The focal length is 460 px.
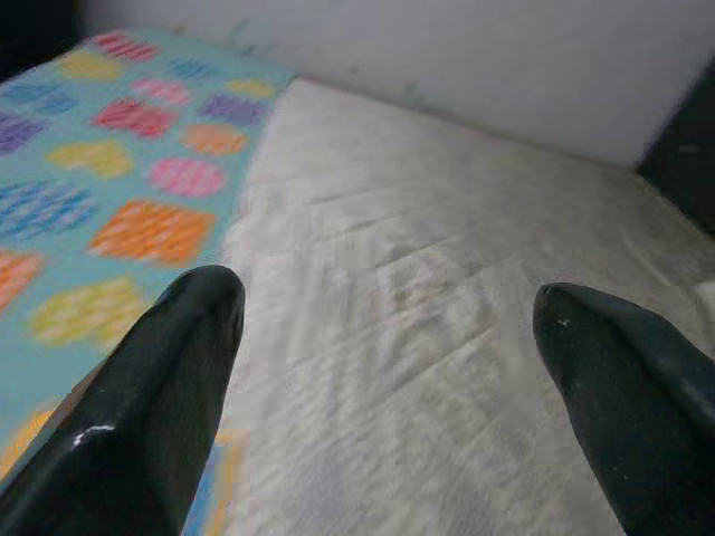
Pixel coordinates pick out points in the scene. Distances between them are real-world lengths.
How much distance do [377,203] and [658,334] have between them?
2.763 feet

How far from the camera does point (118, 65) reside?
3.371 feet

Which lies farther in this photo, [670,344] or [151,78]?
[151,78]

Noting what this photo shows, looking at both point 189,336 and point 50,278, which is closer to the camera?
point 189,336

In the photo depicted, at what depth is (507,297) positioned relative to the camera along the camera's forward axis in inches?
30.55

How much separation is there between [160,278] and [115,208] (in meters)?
0.168

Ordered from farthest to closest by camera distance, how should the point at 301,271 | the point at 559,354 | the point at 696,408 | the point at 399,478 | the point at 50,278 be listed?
the point at 301,271, the point at 50,278, the point at 399,478, the point at 559,354, the point at 696,408

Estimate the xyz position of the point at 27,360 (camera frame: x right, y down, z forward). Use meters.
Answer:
(-0.341, 0.090, 0.454)

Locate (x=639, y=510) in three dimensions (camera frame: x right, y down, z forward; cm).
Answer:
(4.1, 3.6, 6.8)

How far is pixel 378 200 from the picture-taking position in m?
0.915

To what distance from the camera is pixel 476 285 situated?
0.780 m

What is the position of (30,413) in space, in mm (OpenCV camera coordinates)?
(-306, 131, 413)

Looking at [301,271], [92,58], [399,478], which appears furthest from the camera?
[92,58]

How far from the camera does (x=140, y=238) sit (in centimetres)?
63.8

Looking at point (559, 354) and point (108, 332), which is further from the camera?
point (108, 332)

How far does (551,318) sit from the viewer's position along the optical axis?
0.315 ft

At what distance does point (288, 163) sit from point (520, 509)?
2.384ft

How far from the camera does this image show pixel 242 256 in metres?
0.669

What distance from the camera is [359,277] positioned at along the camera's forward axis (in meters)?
0.707

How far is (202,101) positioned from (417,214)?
560 mm

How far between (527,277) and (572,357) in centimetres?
80.6

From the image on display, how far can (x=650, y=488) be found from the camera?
0.216 ft

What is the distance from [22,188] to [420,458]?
2.169ft
